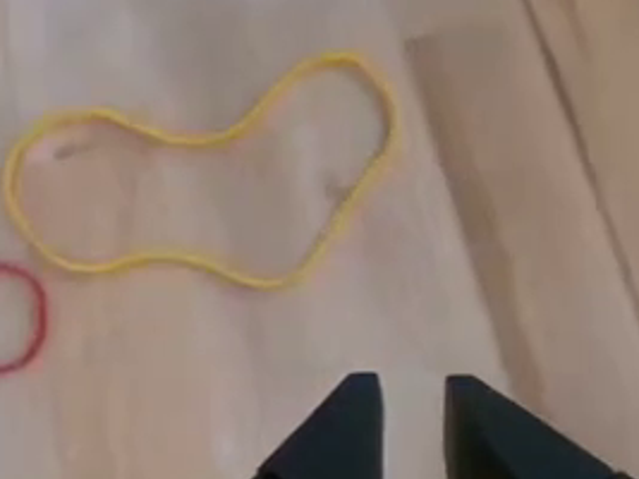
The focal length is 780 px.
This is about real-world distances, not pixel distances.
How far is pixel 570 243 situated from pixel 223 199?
0.359 feet

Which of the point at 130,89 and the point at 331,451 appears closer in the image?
the point at 331,451

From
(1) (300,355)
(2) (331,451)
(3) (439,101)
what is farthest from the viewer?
(3) (439,101)

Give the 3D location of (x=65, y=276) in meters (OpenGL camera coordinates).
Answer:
(-0.079, -0.012, -0.247)

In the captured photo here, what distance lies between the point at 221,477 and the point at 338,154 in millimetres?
106

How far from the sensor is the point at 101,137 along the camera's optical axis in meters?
0.263

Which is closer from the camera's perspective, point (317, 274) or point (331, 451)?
point (331, 451)

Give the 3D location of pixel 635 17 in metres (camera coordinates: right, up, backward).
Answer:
(0.106, 0.074, -0.262)

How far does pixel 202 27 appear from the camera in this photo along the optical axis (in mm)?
274

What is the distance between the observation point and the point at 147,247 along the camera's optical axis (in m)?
0.248

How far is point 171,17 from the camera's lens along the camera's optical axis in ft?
0.906

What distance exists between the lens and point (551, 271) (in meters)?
0.235

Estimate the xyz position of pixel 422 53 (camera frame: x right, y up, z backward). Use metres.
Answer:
(0.035, 0.062, -0.264)

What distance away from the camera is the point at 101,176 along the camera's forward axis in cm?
25.8

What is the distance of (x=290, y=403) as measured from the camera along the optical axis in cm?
22.8

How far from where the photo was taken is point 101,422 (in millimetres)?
231

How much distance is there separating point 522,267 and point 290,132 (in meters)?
0.086

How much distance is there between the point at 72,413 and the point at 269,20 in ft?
0.472

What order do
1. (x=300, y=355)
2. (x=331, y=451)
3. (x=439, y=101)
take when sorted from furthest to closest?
(x=439, y=101) > (x=300, y=355) > (x=331, y=451)

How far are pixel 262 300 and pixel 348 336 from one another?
0.029 meters

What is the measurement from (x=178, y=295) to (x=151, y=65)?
8.2cm

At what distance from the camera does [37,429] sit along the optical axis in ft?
0.760

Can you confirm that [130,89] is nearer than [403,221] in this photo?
No
